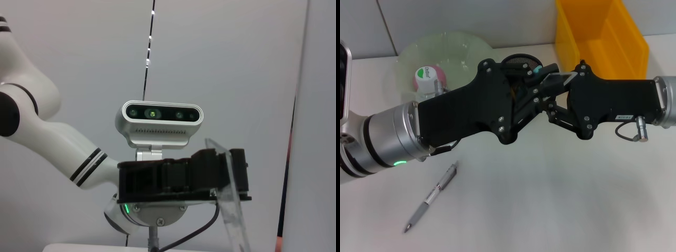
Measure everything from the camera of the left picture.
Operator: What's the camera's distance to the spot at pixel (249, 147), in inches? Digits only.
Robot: 33.7
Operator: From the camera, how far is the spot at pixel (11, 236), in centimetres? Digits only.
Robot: 77.3
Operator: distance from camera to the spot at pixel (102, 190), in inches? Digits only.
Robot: 32.1
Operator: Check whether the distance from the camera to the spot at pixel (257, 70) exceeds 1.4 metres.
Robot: no
